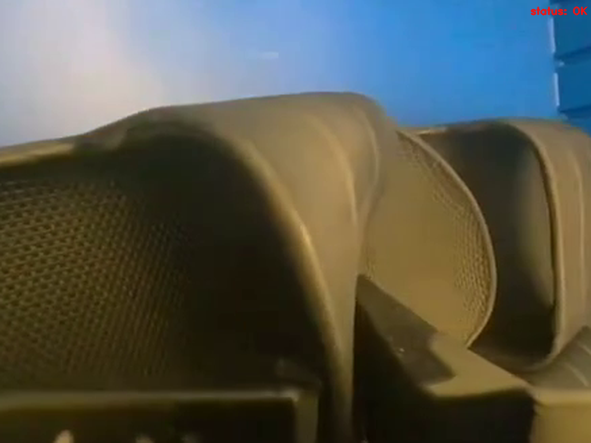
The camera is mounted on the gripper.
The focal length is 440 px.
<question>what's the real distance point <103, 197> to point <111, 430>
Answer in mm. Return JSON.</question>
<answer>{"answer_mm": 61}</answer>
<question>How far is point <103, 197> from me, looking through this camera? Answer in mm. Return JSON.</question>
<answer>{"answer_mm": 86}</answer>
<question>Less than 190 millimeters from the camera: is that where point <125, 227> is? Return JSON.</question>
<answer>{"answer": true}</answer>
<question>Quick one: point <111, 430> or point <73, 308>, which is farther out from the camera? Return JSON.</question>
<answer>{"answer": "point <73, 308>"}</answer>
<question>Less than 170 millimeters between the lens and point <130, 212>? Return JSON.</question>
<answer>{"answer": true}</answer>
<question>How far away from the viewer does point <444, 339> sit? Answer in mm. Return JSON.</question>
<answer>{"answer_mm": 72}</answer>
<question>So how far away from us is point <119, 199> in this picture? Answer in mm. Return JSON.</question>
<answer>{"answer_mm": 86}</answer>
